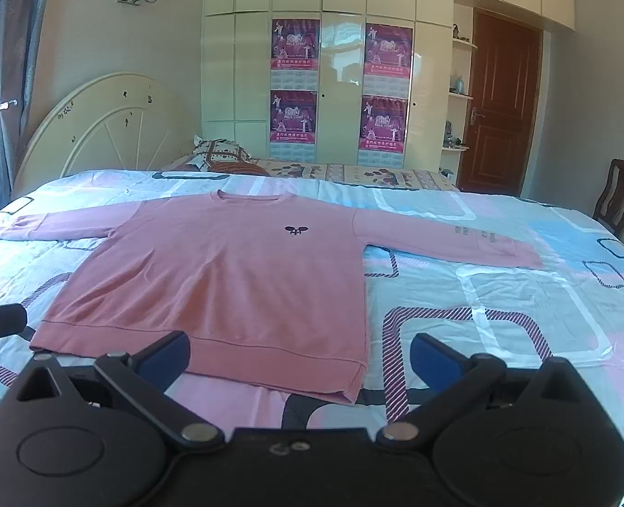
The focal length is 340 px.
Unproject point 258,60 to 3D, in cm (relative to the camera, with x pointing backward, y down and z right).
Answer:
(-246.4, -159.6, -43.1)

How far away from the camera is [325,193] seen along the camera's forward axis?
865mm

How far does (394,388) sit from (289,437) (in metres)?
0.33

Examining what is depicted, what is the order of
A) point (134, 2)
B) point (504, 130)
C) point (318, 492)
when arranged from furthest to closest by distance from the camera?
point (504, 130)
point (134, 2)
point (318, 492)

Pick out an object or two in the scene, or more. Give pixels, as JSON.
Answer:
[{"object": "wooden chair", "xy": [618, 200]}]

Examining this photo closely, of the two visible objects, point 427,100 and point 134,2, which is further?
point 427,100

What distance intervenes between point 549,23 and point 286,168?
117.34 inches

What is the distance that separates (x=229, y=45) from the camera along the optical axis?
240.1 centimetres

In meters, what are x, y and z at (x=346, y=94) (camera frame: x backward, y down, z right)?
(-2.578, -1.302, 0.291)

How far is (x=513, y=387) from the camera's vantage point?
0.08 metres

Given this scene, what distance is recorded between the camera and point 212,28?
7.586 ft

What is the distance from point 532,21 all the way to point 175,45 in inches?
128.68

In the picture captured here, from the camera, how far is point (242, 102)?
2649 millimetres

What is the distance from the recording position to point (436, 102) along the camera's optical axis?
2.54 metres

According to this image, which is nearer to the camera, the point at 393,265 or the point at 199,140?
the point at 393,265

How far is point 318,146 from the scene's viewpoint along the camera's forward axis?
2.79 meters

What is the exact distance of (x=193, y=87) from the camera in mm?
2447

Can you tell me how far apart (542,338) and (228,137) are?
285.2cm
